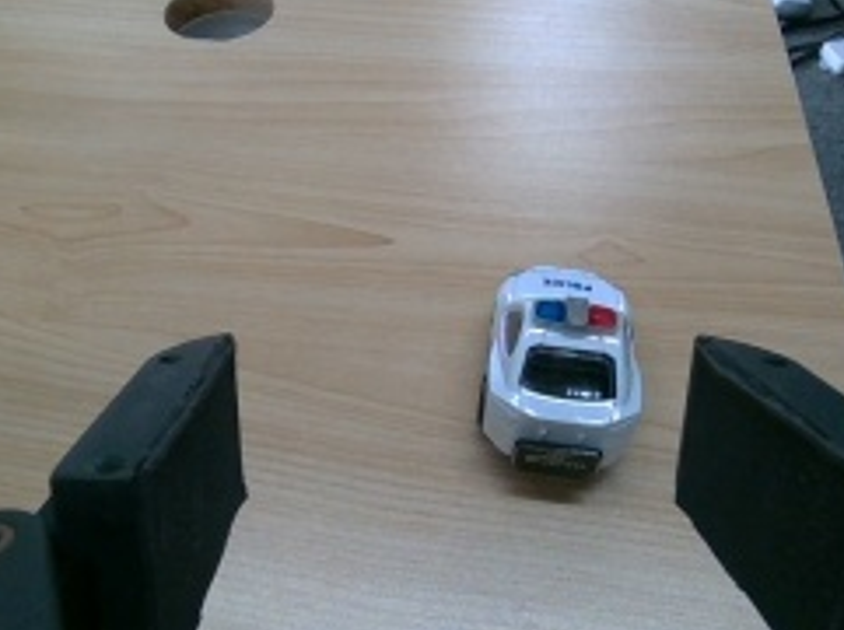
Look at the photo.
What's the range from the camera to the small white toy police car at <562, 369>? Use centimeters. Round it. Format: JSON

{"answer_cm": 20}

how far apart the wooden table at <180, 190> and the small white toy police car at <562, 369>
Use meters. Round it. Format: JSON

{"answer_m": 0.16}

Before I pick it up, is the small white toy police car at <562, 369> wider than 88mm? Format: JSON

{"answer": false}

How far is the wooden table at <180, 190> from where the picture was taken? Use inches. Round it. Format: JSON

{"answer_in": 11}

